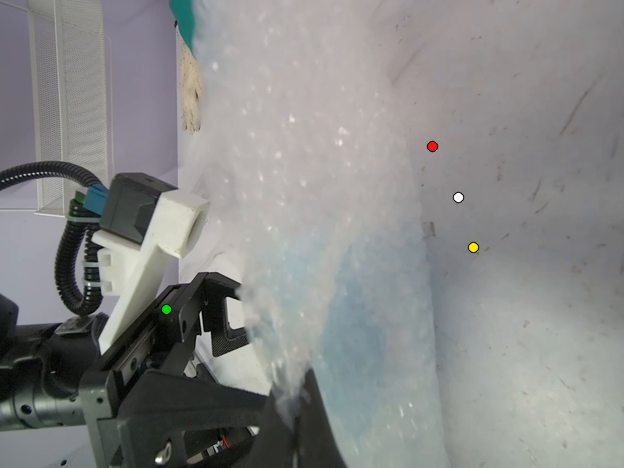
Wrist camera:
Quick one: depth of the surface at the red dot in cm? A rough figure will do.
16 cm
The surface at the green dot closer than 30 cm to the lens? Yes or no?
Yes
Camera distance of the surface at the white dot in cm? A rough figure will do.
15 cm
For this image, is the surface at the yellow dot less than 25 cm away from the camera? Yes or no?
Yes
